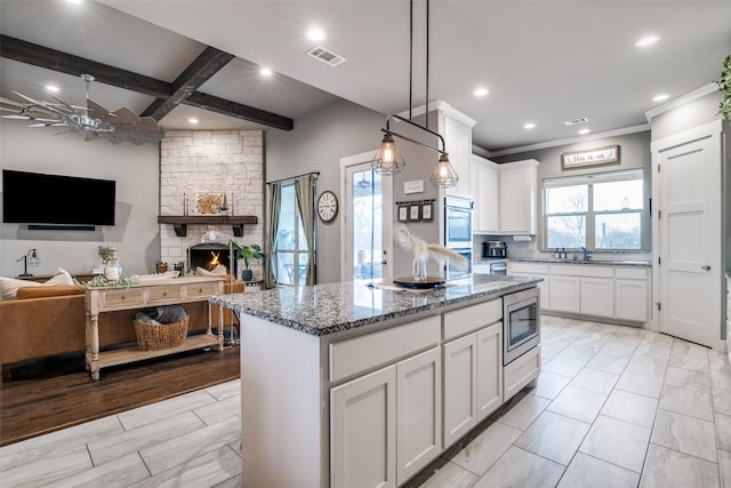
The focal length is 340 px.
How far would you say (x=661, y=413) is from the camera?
7.68ft

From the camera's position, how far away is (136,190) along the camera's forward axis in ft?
19.9

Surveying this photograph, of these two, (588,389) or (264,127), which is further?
(264,127)

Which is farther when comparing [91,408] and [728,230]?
[728,230]

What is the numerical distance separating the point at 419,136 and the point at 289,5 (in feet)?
6.84

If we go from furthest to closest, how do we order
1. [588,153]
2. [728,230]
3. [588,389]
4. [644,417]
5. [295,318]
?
[588,153] → [728,230] → [588,389] → [644,417] → [295,318]

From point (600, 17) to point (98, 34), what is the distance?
4328mm

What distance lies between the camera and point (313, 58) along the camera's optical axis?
2971 mm

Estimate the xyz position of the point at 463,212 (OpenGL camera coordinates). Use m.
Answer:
(1.22, 0.40, -4.30)

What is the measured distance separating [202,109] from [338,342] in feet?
15.8

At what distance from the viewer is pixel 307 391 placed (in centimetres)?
129

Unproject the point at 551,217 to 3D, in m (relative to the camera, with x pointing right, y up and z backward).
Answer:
(3.10, 0.44, -5.75)

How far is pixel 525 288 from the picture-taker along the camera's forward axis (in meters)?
2.55

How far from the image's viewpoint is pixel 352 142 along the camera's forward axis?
4.66 m

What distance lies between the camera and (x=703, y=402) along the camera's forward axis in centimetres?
248

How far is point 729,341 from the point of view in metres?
3.05

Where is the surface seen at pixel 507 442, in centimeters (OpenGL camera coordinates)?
(83, -116, -201)

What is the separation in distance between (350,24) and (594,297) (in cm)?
466

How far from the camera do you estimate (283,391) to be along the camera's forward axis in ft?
4.64

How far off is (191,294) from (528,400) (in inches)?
126

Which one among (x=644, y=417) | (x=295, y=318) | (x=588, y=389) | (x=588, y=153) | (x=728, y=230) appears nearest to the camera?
(x=295, y=318)

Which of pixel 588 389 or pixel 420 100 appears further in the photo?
pixel 420 100

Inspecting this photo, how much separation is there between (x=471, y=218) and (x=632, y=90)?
6.98 feet
